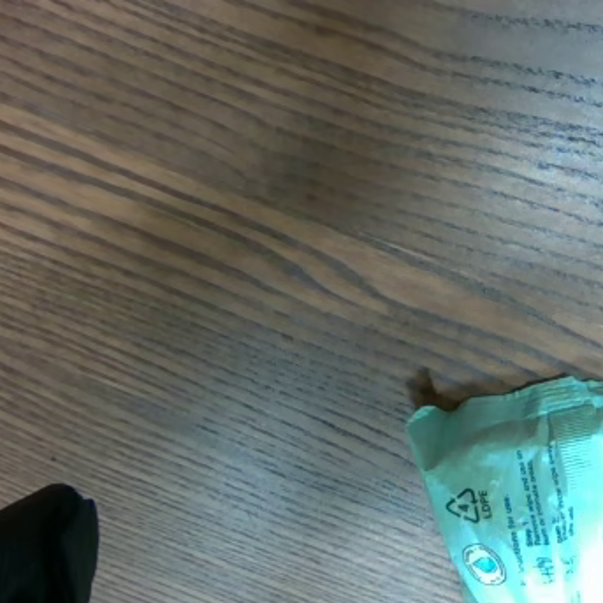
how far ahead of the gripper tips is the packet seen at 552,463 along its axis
~48 millimetres
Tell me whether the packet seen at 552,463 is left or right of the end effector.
Right
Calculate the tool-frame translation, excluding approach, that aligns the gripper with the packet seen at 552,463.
Right 52 millimetres, down 29 millimetres
